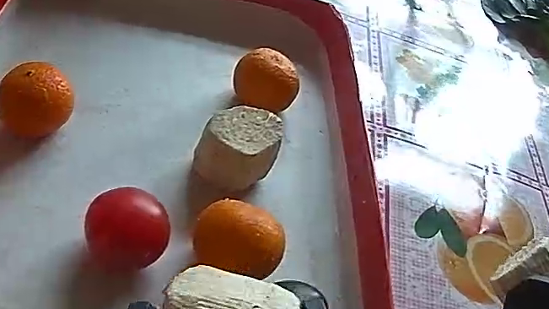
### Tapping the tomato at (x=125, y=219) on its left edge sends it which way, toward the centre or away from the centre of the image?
Toward the centre.

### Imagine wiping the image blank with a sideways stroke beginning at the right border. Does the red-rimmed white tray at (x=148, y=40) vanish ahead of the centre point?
No.

